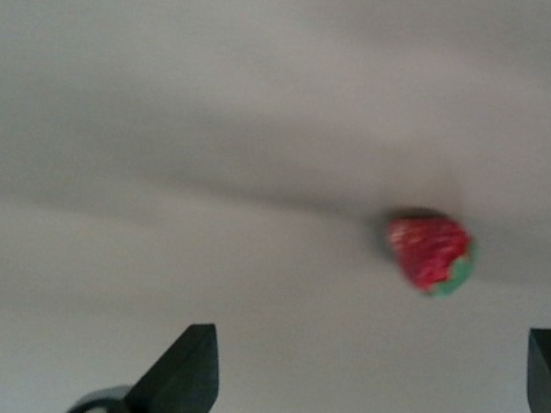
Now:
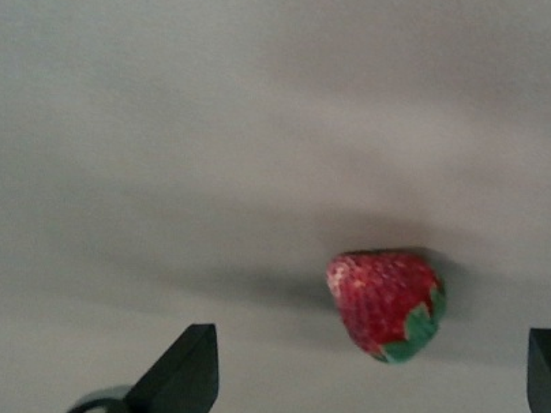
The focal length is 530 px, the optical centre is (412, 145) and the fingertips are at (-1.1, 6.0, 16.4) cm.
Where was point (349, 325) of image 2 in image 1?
[403, 268]
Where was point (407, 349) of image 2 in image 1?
[447, 287]
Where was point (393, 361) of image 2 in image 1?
[435, 296]
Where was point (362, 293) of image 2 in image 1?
[417, 247]
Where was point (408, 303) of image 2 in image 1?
[453, 255]
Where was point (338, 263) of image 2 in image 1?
[400, 223]
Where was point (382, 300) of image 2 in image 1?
[433, 253]
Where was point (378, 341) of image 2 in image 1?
[426, 281]
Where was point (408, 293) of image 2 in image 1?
[453, 249]
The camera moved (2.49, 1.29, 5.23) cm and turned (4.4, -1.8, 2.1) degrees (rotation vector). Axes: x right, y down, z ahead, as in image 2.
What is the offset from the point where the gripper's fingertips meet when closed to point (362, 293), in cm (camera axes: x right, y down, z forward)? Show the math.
In image 1: (417, 247)
Lens distortion: small
Without the rotation = (417, 247) rotated by (-4.4, 1.8, -2.1) degrees = (438, 289)
Parallax in x = 438 - 362 = 76 px
Pixels from centre = 438 - 412 = 26 px
Depth = (focal length × move right - pixels from centre × move ahead) / parallax = (530 × 2.49 - 26 × 5.23) / 76 = (1319.7 - 135.98) / 76 = 1183.72 / 76 = 15.6 cm
Right of the camera = (x - centre x) × depth / focal length = (362 - 412) × 15.6 / 530 = -1.5 cm
Down from the camera = (y - centre y) × depth / focal length = (293 - 145) × 15.6 / 530 = 4.4 cm
Offset = (right, down, depth) - fingertips = (-1.5, 4.4, 15.6) - (-1.1, 6.0, 16.4) = (-0.4, -1.6, -0.8) cm
Would closing now pinch that exact spot? maybe
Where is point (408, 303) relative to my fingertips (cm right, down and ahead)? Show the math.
In image 1: (453, 255)
Lens distortion: small
Without the rotation = (453, 255) rotated by (-4.4, 1.8, -2.1) degrees = (476, 297)
Parallax in x = 476 - 408 = 68 px
Pixels from centre = 476 - 412 = 64 px
Depth = (focal length × move right - pixels from centre × move ahead) / parallax = (530 × 2.49 - 64 × 5.23) / 68 = (1319.7 - 334.72) / 68 = 984.98 / 68 = 14.5 cm
Right of the camera = (x - centre x) × depth / focal length = (408 - 412) × 14.5 / 530 = -0.1 cm
Down from the camera = (y - centre y) × depth / focal length = (303 - 145) × 14.5 / 530 = 4.3 cm
Offset = (right, down, depth) - fingertips = (-0.1, 4.3, 14.5) - (-1.1, 6.0, 16.4) = (1.0, -1.7, -1.9) cm
Would closing now pinch that exact spot? no
